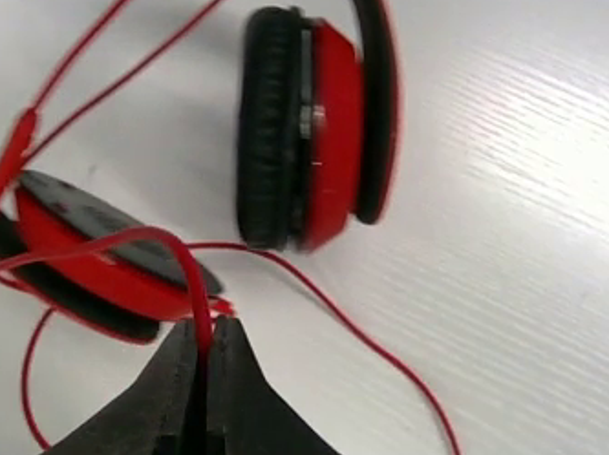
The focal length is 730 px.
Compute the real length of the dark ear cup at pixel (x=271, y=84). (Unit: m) ~0.083 meters
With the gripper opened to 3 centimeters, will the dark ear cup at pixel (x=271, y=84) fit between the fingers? yes
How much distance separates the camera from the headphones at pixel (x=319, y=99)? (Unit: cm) ~23.2 centimeters
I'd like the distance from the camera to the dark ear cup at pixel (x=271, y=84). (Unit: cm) ~23.4 centimeters
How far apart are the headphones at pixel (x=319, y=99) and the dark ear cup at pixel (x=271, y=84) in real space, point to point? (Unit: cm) ~1.6 centimeters
